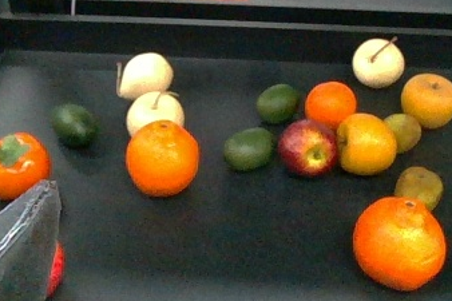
Prompt: Compared with the spot now at the image centre, does the apple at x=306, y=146 slip out of the picture later or earlier when the camera turns left?
Response: earlier

Prompt: In a left-to-right mirrored copy of this picture, which half holds the apple: left or right?
Response: left

